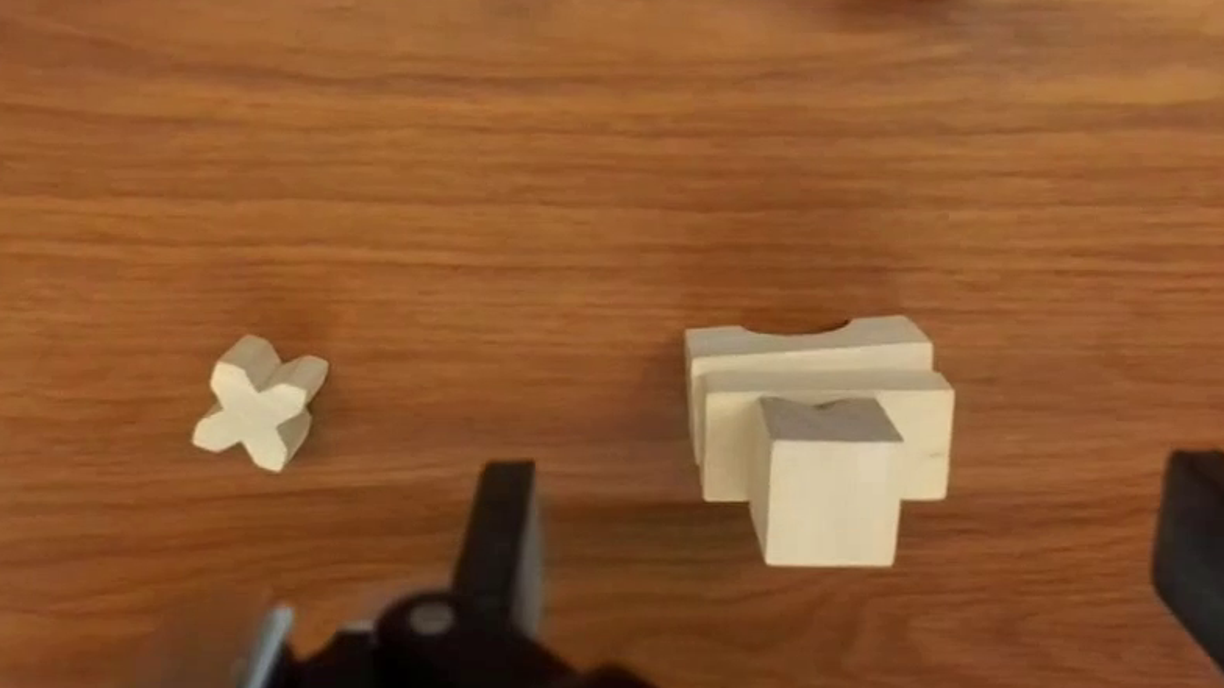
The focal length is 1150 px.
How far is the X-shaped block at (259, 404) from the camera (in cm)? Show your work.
Actual size ~ 2.9 cm
Endpoints: (244, 452), (276, 352)
Size in pixels = sqrt((276 - 244)**2 + (452 - 352)**2) = 105 px
Distance = focal length * actual size / size in pixels = 1150 * 2.9 / 105 = 31.8 cm
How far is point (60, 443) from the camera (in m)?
0.328
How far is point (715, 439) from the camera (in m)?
0.286
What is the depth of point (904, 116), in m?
0.304
